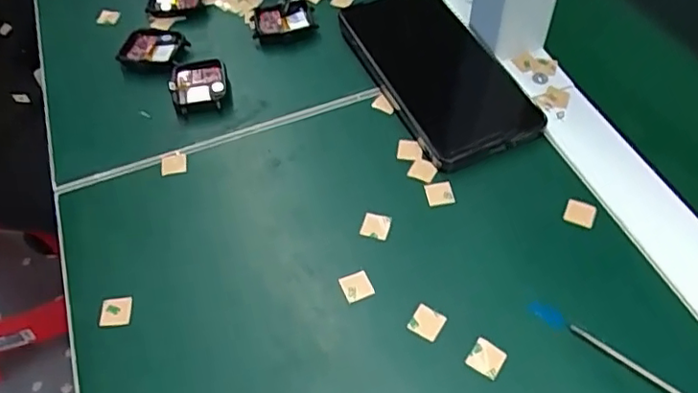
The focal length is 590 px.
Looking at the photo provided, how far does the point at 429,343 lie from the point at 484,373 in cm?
3.0

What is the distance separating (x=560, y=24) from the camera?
1.339ft

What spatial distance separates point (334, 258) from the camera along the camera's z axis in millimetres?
329

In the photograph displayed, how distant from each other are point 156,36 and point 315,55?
0.390 ft

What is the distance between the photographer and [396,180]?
36.2 cm

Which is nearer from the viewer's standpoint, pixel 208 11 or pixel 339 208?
pixel 339 208

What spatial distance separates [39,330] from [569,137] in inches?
36.39

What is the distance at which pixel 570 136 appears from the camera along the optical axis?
1.191 feet

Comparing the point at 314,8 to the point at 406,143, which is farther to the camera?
the point at 314,8

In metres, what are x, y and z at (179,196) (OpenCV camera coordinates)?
(-0.104, 0.000, 0.362)

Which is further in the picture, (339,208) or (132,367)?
(339,208)

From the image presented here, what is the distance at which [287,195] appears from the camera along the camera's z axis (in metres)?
0.350

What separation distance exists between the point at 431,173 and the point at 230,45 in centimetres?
19.6

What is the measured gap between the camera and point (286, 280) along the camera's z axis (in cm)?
31.8

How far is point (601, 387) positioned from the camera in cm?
27.9

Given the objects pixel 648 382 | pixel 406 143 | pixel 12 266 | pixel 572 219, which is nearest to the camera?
pixel 648 382

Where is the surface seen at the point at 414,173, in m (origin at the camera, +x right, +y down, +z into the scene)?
(0.040, -0.014, 0.360)

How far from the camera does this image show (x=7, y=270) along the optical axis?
119.1 centimetres

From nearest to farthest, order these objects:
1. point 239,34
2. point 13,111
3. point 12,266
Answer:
1. point 239,34
2. point 13,111
3. point 12,266

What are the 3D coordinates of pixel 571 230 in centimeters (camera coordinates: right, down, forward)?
(12.6, 1.9, 33.3)

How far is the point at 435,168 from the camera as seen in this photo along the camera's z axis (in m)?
0.359

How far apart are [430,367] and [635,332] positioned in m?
0.103

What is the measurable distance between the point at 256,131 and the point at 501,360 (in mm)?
208
